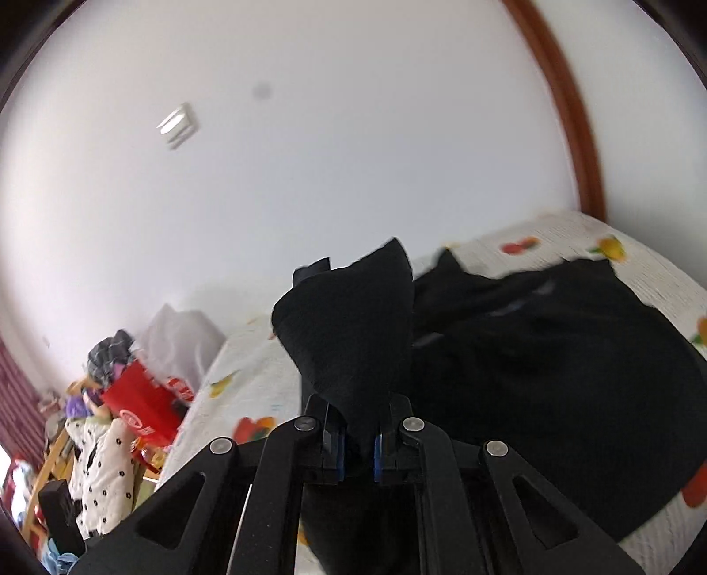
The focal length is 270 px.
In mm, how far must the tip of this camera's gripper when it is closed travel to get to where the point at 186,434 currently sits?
472

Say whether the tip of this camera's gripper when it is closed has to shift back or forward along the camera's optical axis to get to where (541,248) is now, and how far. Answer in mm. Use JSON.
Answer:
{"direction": "forward", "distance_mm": 283}

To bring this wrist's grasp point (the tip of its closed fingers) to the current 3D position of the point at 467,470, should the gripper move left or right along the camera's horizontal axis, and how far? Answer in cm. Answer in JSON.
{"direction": "right", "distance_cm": 2.9}

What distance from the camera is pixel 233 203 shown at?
1.899 feet

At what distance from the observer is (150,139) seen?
0.47 meters

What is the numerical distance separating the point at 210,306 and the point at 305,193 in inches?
17.20

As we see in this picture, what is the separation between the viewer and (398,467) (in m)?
0.07

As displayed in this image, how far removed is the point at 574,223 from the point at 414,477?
0.60 m

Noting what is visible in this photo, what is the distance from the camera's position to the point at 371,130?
19.57 inches

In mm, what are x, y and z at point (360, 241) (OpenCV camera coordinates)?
(5, -135, 623)

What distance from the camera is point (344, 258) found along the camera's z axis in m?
0.64

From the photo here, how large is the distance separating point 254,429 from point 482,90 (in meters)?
0.77

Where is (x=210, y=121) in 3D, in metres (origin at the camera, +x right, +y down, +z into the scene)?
(-0.349, -0.421, 0.473)

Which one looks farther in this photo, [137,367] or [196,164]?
[137,367]

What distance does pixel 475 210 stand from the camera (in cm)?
57.0

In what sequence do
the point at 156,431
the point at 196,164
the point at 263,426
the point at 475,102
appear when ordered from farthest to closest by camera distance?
the point at 156,431 > the point at 196,164 > the point at 475,102 > the point at 263,426

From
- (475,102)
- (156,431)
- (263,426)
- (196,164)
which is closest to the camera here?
(263,426)

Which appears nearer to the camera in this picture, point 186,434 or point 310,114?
point 186,434

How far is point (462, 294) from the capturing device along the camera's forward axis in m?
0.34

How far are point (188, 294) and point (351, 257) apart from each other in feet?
1.67

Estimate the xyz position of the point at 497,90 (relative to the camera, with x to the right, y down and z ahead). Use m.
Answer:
(0.308, -0.462, 0.410)

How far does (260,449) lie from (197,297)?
2.578ft

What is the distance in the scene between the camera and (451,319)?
0.31 metres

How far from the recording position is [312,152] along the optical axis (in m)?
0.52

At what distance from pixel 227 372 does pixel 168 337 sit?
367 millimetres

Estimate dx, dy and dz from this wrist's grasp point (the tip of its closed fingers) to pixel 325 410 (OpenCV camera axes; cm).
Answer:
(-1.2, 0.2, -4.1)

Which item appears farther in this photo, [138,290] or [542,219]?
[138,290]
